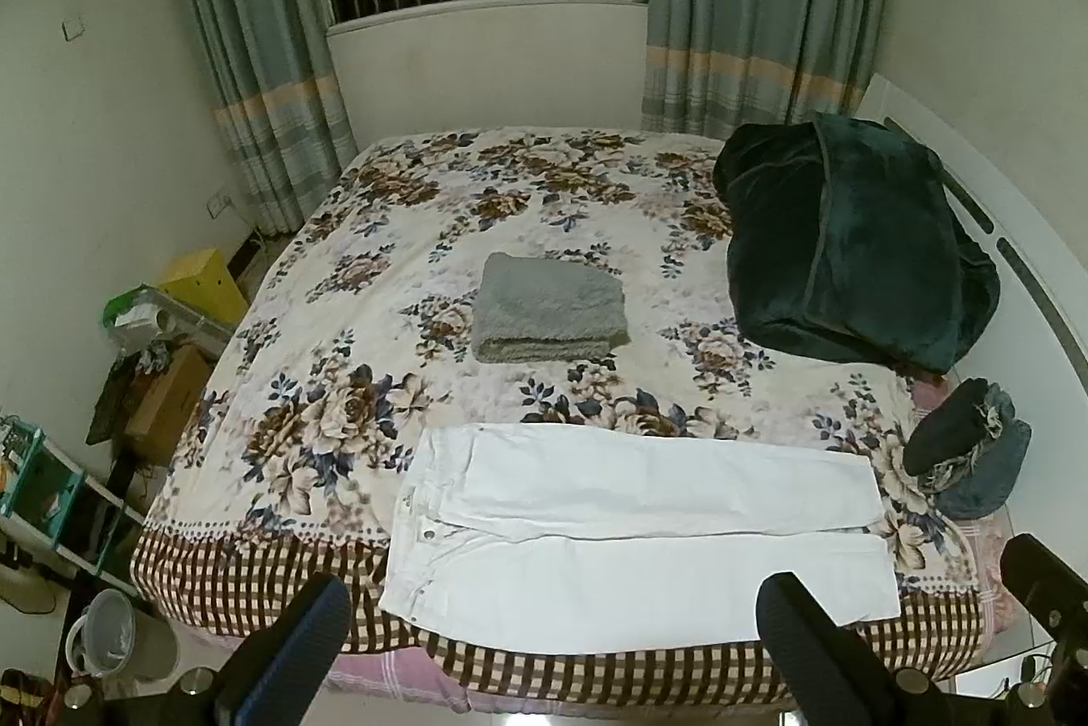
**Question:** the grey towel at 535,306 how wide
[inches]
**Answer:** roughly 12.3 inches

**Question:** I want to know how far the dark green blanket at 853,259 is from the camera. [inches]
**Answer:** roughly 35.6 inches

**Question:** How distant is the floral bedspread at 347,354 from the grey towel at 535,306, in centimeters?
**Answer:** roughly 45.1 centimeters

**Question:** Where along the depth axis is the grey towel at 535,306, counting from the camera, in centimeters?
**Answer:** roughly 100.3 centimeters

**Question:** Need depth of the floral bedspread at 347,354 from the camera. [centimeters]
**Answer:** roughly 107.0 centimeters

